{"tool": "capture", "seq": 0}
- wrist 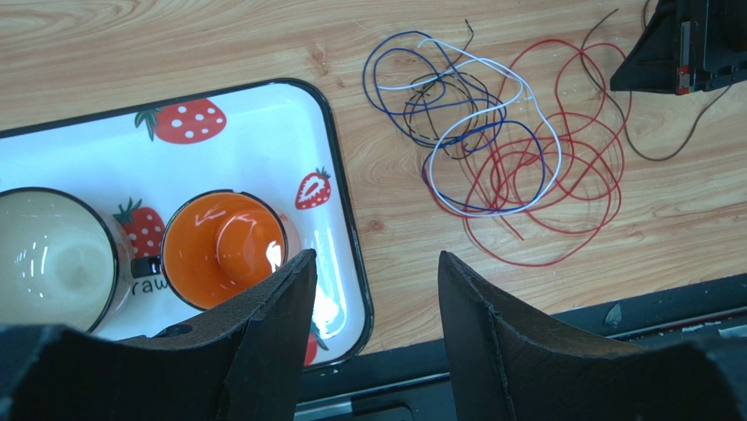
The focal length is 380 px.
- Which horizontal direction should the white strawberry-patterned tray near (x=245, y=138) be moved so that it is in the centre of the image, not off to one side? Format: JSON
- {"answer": "right"}
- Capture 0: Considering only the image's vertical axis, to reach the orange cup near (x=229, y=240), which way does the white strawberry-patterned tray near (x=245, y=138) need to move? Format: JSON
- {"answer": "down"}
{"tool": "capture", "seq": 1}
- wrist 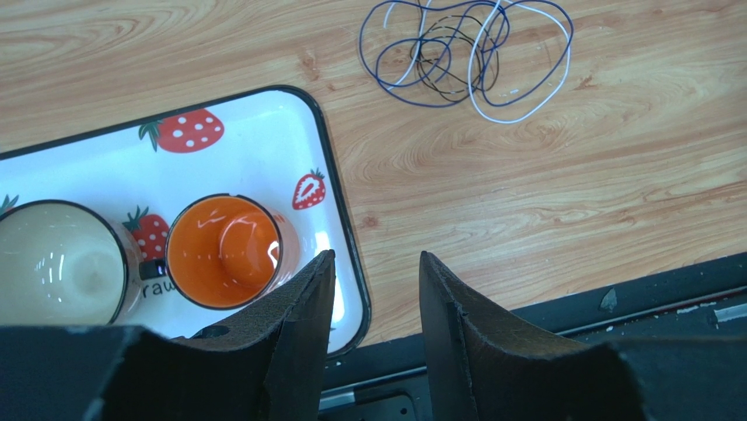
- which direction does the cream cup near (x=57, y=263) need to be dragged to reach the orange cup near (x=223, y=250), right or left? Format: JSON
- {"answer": "right"}
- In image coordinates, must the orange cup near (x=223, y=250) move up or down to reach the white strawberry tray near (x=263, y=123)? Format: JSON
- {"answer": "up"}
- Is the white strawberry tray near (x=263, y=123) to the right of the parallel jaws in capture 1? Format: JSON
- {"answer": false}
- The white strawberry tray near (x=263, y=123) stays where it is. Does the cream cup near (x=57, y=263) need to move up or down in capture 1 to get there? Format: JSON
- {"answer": "up"}
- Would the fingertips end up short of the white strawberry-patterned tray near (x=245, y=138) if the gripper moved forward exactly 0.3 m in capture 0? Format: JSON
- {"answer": false}
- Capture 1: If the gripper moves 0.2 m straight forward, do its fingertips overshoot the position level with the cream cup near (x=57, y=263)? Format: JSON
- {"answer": true}
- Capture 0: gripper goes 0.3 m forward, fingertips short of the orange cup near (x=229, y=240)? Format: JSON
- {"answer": false}
